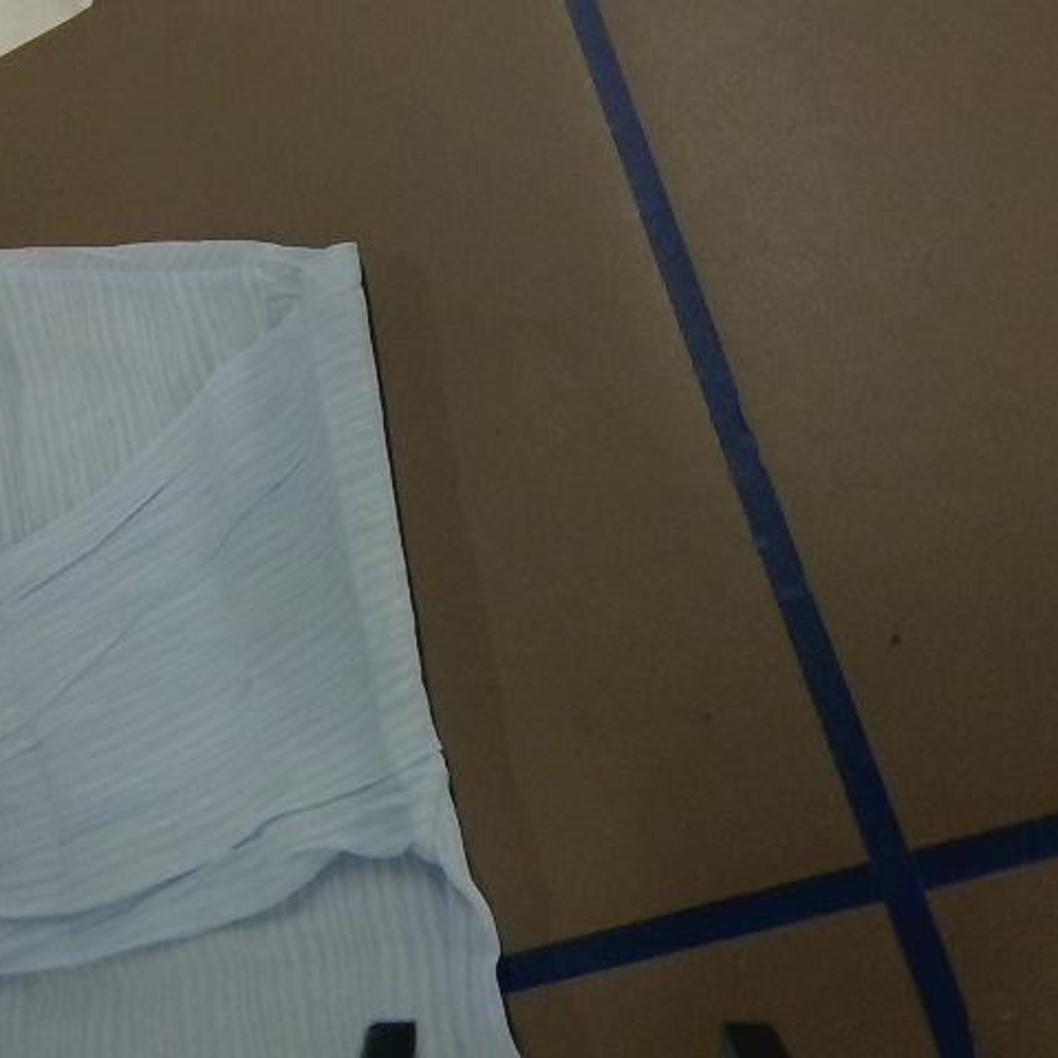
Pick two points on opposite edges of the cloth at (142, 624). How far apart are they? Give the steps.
Physical size ≈ 25.3 cm
Edge pixels: (142, 247), (142, 964)
Apparent size = 964 - 247 = 717 px
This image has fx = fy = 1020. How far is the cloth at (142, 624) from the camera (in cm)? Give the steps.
Depth = focal length × physical size / apparent size = 1020 × 25.3 / 717 = 36.0 cm
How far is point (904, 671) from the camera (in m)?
0.272
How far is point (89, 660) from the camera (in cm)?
34.9
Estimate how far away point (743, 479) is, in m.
0.298
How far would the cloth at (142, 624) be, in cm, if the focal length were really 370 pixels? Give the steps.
Depth = focal length × physical size / apparent size = 370 × 25.3 / 717 = 13.1 cm
